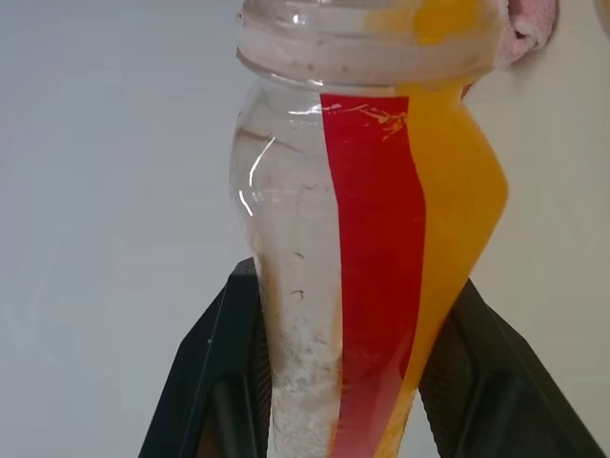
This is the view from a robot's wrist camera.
How far does point column 312, row 373 lie from the point of view of this shot?
a: 4 cm
b: 7 cm
-> b
How far would I have to move to get from point column 232, row 325 to point column 382, row 439 in a straight line?
a: 9 cm
b: 5 cm
-> b
Please report the distance between the lens and point column 295, row 418.
a: 17 cm
b: 37 cm
c: 4 cm
d: 8 cm
-> d
